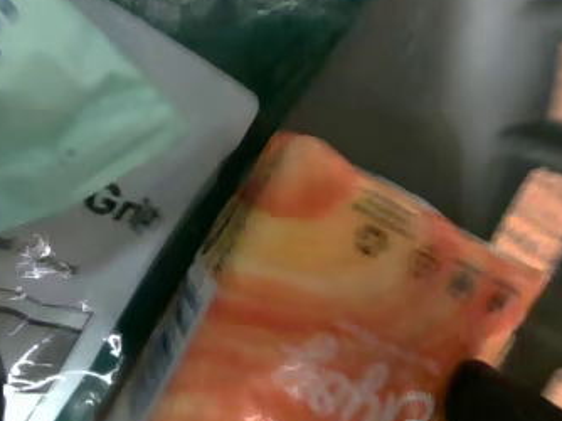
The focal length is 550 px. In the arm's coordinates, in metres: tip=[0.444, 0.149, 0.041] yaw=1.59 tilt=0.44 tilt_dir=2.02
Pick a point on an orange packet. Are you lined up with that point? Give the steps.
Orange packet: pixel (354, 349)
Spot straight below the gripper: (215, 390)
Gap right in the image ≈ 0.017 m
Gap up in the image ≈ 0.013 m
Image right, in the arm's axes = (cos(yaw), sin(yaw)) = (cos(1.59), sin(1.59)) = (-0.019, 1.000)
Image up, in the arm's axes = (-sin(yaw), cos(yaw)) = (-1.000, -0.019)
Move = gap right * image right + gap up * image up = 0.017 * (-0.019, 1.000) + 0.013 * (-1.000, -0.019) = (-0.013, 0.017) m
New position = tip + move = (0.444, 0.149) + (-0.013, 0.017) = (0.431, 0.166) m
Distance to move = sqrt((-0.013)^2 + 0.017^2) = 0.021 m
Lined up (within 0.02 m)? 0.021 >= 0.02, so no
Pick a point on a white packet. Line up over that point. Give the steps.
White packet: pixel (100, 231)
Spot straight below the gripper: (215, 390)
Gap right in the image ≈ -0.017 m
Gap up in the image ≈ 0.029 m
Image right, in the arm's axes = (cos(yaw), sin(yaw)) = (cos(1.59), sin(1.59)) = (-0.019, 1.000)
Image up, in the arm's axes = (-sin(yaw), cos(yaw)) = (-1.000, -0.019)
Move = gap right * image right + gap up * image up = -0.017 * (-0.019, 1.000) + 0.029 * (-1.000, -0.019) = (-0.029, -0.018) m
New position = tip + move = (0.444, 0.149) + (-0.029, -0.018) = (0.415, 0.131) m
Distance to move = sqrt((-0.029)^2 + (-0.018)^2) = 0.034 m
Lined up to begin with (within 0.02 m)? 0.034 >= 0.02, so no
